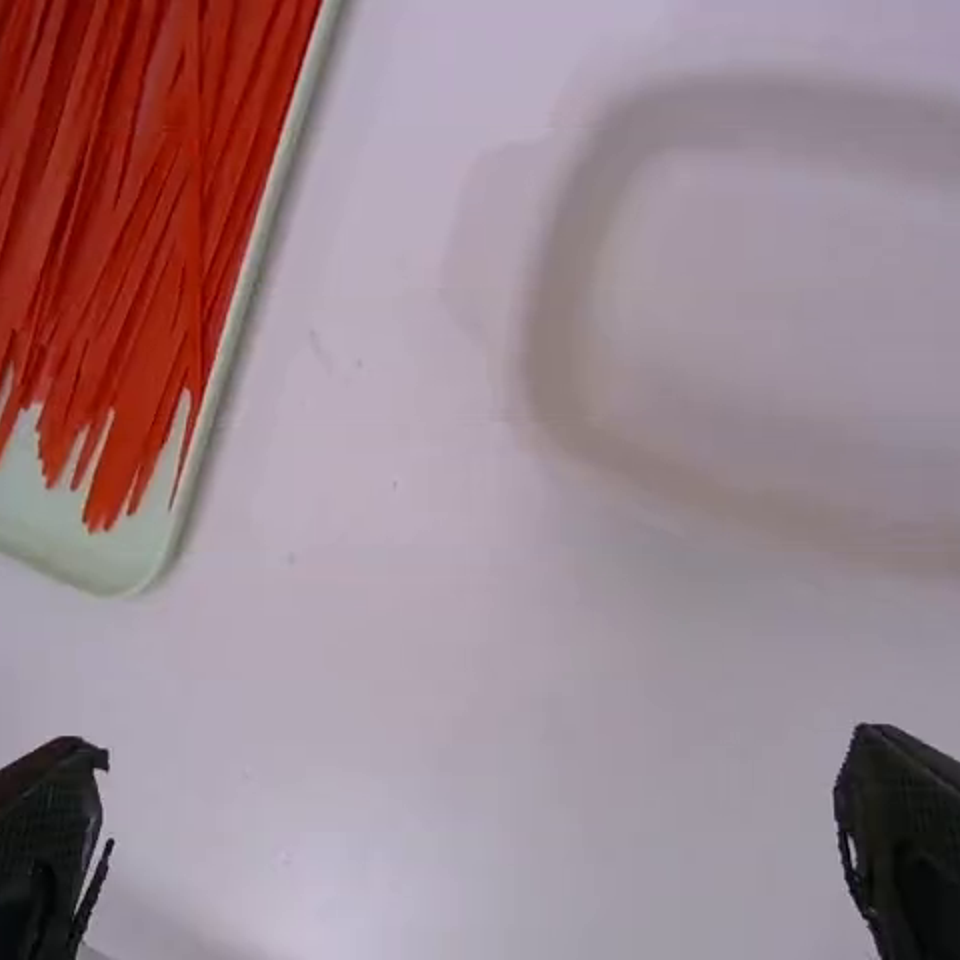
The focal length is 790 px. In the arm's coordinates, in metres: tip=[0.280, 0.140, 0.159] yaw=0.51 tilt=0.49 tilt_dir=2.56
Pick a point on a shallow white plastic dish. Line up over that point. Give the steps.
Shallow white plastic dish: at (7, 509)
Where the gripper would land: (605, 575)
Offset right in the image ≈ -0.259 m
Offset up in the image ≈ 0.025 m
Image right, in the arm's axes = (cos(yaw), sin(yaw)) = (cos(0.51), sin(0.51)) = (0.873, 0.488)
Image up, in the arm's axes = (-sin(yaw), cos(yaw)) = (-0.488, 0.873)
Move = offset right × image right + offset up × image up = -0.259 × (0.873, 0.488) + 0.025 × (-0.488, 0.873) = (-0.238, -0.105) m
New position = tip + move = (0.280, 0.140) + (-0.238, -0.105) = (0.042, 0.035) m
Distance to move = √((-0.238)² + (-0.105)²) = 0.260 m
Lined up before the move (within 0.02 m)? 0.260 ≥ 0.02, so no
